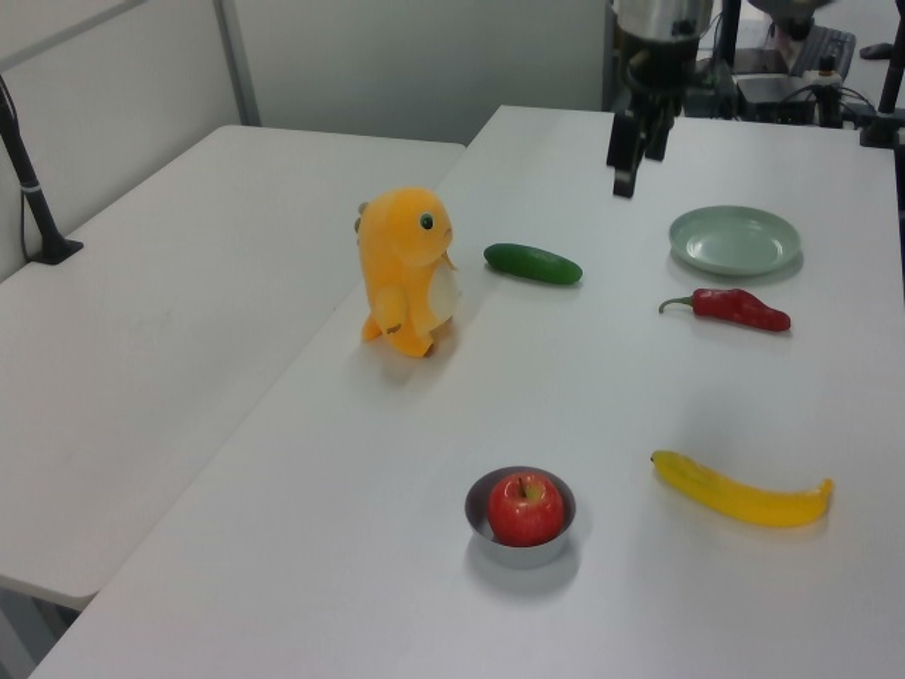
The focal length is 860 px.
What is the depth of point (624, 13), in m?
0.821
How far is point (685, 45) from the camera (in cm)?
83.4
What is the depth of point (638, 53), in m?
0.835
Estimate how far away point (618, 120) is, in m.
0.851
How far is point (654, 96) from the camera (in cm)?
86.3
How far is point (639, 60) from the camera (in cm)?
83.8
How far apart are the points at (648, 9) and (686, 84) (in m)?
0.095
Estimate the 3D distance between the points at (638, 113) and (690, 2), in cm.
11.5
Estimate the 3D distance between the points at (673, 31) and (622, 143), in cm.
11.3
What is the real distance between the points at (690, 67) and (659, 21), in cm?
7.0
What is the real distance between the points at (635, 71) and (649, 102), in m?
0.035
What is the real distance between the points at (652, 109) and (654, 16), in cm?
10.2
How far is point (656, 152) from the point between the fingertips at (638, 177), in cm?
4.5
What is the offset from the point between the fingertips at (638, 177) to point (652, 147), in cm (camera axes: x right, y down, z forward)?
2.0, -3.7, 1.9
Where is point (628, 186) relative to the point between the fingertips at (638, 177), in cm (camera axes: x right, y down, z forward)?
-2.1, 1.8, -4.9
